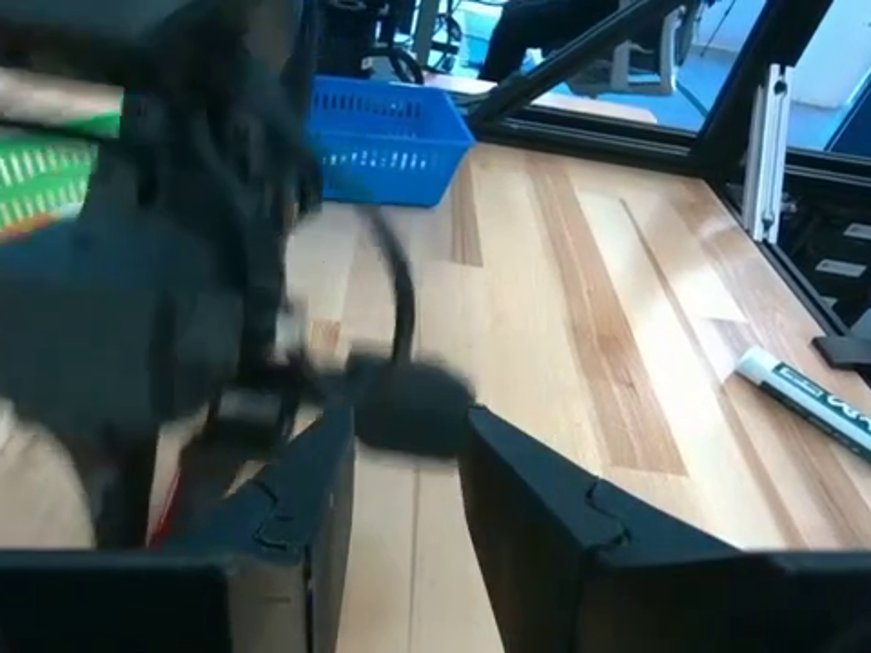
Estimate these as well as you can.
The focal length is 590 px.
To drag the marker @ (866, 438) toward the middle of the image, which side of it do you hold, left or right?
Left
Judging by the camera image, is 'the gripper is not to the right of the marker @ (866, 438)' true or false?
True
